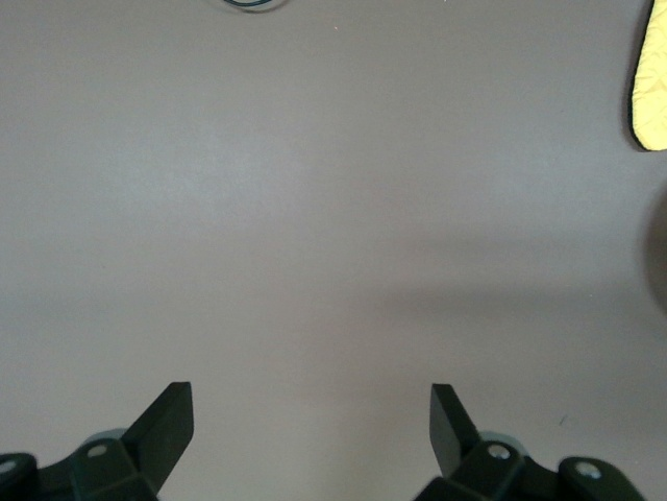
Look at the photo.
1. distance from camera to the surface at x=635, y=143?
Approx. 57.8 centimetres
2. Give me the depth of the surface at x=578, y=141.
Approx. 57.9 centimetres
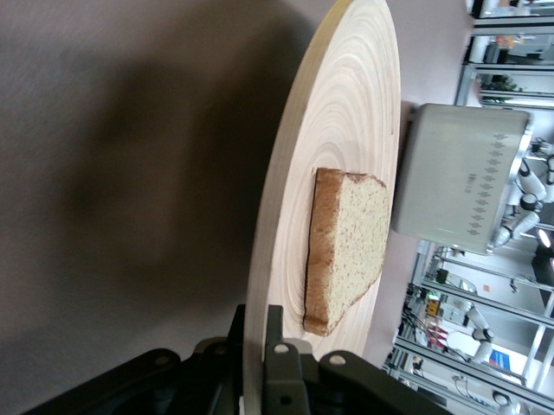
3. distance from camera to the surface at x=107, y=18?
Approx. 11.6 centimetres
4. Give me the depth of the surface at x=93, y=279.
Approx. 13.5 centimetres
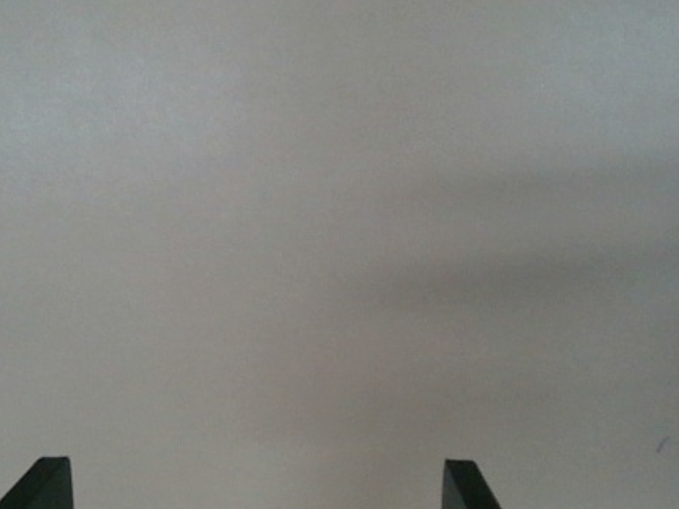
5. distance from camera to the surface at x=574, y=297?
Approx. 62.3 centimetres
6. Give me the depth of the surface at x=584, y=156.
Approx. 59.7 centimetres
